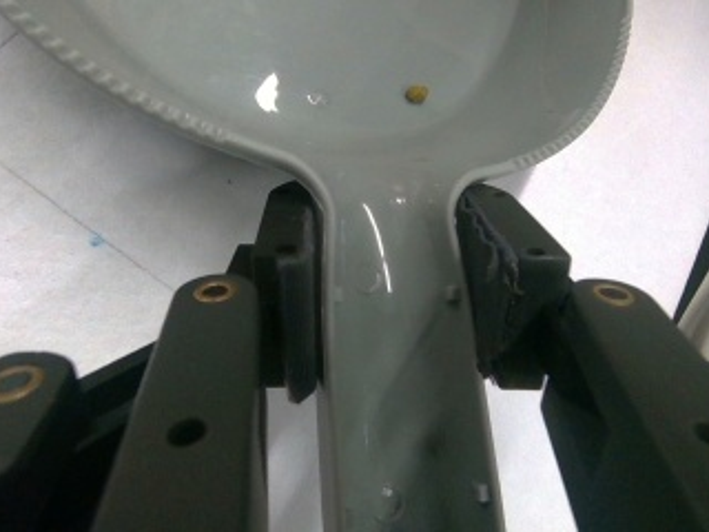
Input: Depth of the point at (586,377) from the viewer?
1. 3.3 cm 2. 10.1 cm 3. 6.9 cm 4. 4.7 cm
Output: 3
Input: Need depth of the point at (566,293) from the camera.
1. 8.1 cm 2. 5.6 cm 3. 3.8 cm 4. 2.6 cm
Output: 1
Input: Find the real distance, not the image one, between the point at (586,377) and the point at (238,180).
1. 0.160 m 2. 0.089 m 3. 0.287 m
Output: 2
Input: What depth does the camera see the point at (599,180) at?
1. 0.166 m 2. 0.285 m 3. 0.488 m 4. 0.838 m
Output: 1
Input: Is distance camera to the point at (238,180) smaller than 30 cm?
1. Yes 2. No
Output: 1
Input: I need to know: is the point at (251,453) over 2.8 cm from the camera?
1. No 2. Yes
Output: 2
